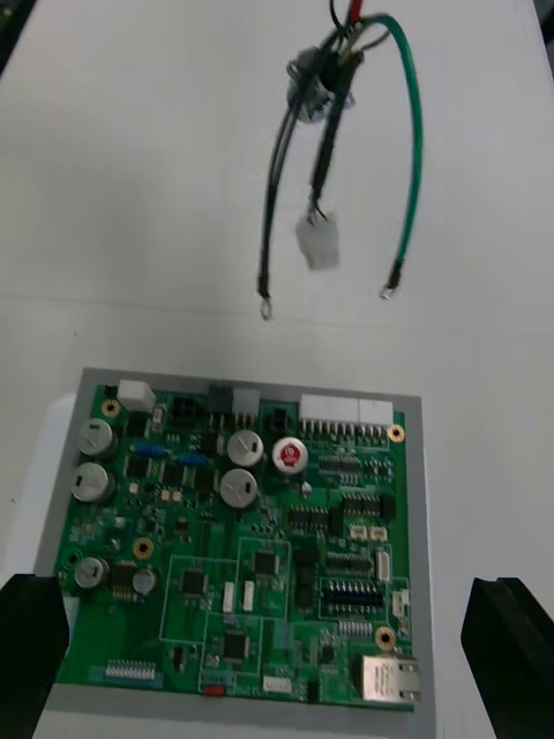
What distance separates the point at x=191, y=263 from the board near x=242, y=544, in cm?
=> 31.7
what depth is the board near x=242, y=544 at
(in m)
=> 0.223
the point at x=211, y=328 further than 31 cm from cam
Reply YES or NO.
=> YES.
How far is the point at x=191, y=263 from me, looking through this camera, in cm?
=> 46.4
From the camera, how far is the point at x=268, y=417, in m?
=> 0.243
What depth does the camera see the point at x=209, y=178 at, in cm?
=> 51.1
